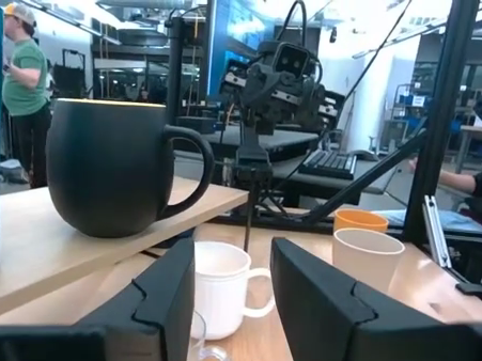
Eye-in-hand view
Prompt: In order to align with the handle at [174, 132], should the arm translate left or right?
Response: left

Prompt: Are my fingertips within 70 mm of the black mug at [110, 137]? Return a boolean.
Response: false

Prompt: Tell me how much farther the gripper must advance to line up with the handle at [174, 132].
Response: 175 mm

